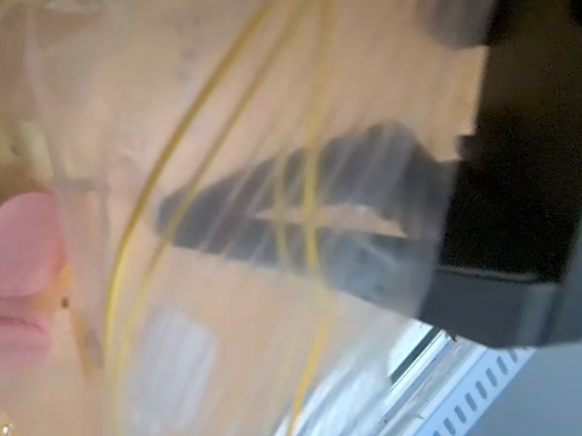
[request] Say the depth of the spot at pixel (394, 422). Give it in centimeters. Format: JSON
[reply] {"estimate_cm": 39.9}
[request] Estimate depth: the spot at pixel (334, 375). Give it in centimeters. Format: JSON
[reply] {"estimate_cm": 9.2}
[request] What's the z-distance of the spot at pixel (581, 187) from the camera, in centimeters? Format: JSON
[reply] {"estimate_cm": 12.1}
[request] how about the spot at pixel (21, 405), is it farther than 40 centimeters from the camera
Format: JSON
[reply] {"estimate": false}
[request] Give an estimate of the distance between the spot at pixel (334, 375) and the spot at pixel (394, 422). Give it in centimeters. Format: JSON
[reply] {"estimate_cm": 32.7}
